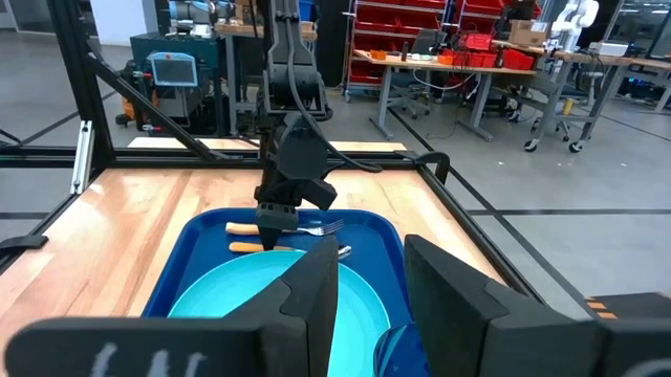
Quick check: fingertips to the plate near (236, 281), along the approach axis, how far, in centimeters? Roughly 28.0 cm.
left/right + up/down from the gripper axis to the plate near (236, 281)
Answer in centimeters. 14.4 cm left, 21.6 cm down.
